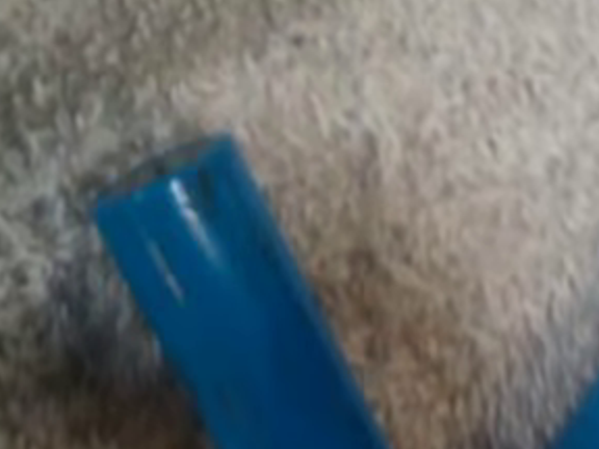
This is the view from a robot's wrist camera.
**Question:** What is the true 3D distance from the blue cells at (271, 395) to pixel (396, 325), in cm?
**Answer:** 2.6

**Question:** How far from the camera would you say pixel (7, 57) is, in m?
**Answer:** 0.143

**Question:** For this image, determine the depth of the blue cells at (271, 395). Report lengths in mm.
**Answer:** 140

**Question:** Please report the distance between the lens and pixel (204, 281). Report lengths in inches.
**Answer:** 5.4

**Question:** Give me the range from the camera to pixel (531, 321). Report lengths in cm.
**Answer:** 16.6

